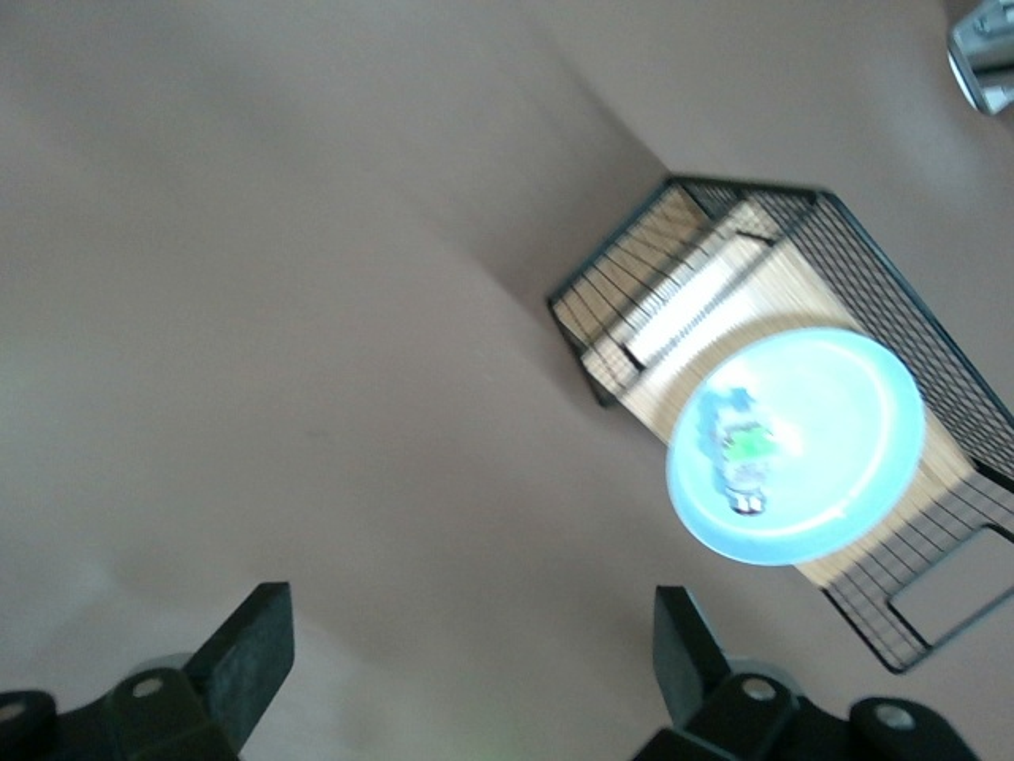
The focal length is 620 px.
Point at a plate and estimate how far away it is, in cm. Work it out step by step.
Pixel: (797, 443)
Endpoints: (702, 540), (890, 352)
Size in the image = sqrt((890 - 702)^2 + (540 - 352)^2) = 266 px
True size ≈ 18.5 cm
Distance from the camera = focal length * true size / size in the image = 620 * 18.5 / 266 = 43.1 cm
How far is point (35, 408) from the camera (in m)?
0.571
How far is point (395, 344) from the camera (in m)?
0.569
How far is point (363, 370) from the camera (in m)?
0.576
